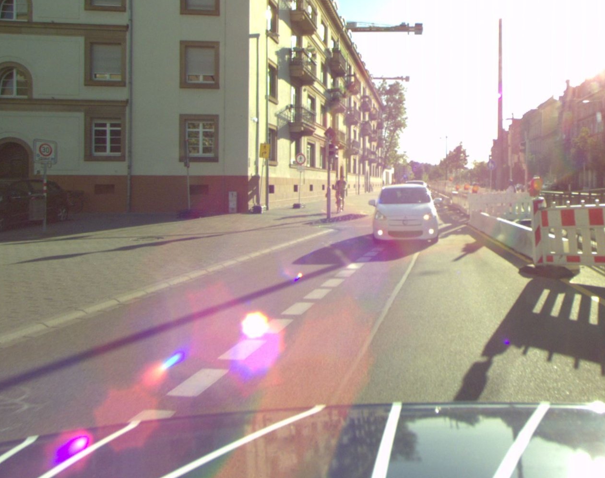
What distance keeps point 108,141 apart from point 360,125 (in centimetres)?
3305

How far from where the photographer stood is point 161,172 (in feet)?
66.0

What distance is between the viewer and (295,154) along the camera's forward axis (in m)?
26.5

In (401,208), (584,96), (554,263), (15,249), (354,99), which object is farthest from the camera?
(584,96)

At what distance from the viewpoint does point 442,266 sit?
28.1ft

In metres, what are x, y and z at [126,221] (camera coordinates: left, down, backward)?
(6.15, -0.75, -17.96)

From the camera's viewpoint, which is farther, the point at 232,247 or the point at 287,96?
the point at 287,96

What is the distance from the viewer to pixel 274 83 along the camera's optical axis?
885 inches

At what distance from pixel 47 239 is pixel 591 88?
83.2 m

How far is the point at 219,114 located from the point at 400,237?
458 inches

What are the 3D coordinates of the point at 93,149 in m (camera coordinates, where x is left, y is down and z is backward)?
(8.43, -3.91, -20.49)

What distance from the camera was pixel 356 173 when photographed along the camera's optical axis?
47322 millimetres

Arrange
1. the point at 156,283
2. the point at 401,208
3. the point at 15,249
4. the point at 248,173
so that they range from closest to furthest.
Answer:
1. the point at 156,283
2. the point at 401,208
3. the point at 15,249
4. the point at 248,173

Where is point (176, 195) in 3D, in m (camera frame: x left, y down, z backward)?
(5.02, -1.98, -20.12)

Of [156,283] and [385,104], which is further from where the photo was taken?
[385,104]

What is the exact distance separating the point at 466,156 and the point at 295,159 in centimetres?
2904

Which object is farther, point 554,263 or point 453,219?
point 453,219

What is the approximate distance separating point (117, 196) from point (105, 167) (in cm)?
132

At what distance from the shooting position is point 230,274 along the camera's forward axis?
29.4 ft

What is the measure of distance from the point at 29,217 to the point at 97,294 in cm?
1047

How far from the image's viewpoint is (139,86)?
20516 mm

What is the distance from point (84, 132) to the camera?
2023cm

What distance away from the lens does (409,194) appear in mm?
12404
